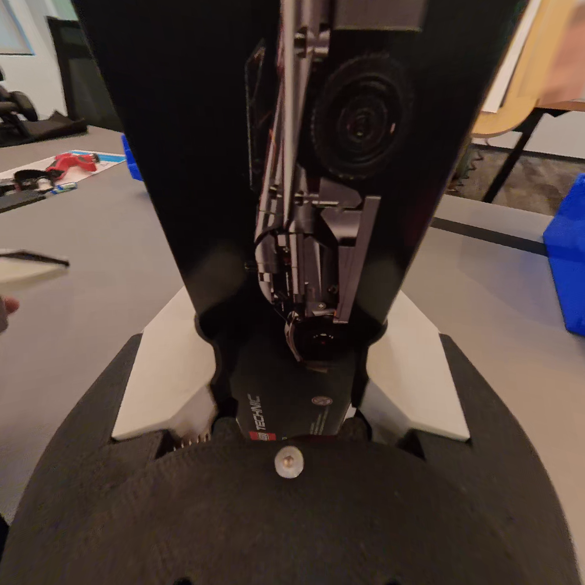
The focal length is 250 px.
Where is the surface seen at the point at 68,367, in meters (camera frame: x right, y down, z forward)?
(-0.218, 0.073, 0.239)

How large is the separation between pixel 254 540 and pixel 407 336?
0.229ft

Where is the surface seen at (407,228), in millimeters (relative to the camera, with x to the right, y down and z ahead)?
(28, -16, 60)

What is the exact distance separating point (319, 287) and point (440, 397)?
4.4 cm

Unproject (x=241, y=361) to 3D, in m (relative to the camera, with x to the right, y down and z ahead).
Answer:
(-0.021, 0.029, 0.102)

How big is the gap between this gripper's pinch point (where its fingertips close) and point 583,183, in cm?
50.8

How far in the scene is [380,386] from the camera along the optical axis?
0.068m

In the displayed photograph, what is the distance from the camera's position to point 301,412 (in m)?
0.125

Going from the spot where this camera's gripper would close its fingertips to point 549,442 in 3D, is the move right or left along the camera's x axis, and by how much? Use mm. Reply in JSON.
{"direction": "right", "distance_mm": 213}

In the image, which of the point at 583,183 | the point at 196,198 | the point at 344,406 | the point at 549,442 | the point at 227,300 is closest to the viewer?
the point at 196,198

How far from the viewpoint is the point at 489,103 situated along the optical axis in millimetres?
338

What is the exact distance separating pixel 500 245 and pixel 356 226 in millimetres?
500

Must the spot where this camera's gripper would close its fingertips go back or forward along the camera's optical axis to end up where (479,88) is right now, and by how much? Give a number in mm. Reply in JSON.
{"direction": "back", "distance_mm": 111}

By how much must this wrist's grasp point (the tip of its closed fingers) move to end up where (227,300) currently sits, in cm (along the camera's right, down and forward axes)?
(-2.2, 1.7, -7.2)

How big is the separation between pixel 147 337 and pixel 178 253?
0.112 ft

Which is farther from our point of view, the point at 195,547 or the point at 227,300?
the point at 227,300

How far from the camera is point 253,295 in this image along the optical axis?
7.8 cm

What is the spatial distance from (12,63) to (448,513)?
5.580 meters

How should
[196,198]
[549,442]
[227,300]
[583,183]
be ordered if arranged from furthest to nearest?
[583,183], [549,442], [227,300], [196,198]

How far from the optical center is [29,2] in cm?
313.8

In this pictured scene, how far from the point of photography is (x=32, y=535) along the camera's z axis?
0.043 metres

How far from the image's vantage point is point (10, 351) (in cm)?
24.9

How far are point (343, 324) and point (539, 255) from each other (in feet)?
1.662

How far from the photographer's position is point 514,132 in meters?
3.301

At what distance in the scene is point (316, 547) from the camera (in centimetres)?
3.9

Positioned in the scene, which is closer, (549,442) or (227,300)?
(227,300)

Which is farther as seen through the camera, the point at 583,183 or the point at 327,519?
the point at 583,183
